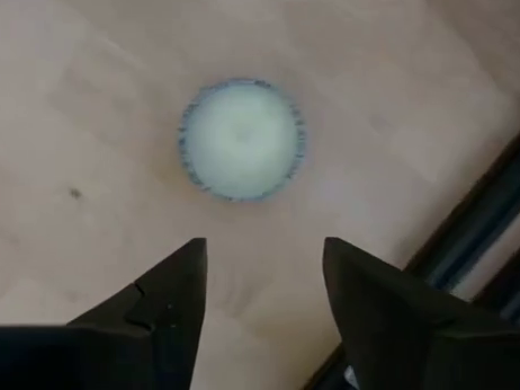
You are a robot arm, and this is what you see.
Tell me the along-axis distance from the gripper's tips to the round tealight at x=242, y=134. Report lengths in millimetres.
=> 74 mm
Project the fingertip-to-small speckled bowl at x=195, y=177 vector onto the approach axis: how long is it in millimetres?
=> 70 mm
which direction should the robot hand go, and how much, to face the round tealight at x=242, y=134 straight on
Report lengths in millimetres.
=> Left by 4 mm, then up by 19 mm
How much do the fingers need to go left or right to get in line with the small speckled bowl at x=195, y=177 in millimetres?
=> Left by 26 mm
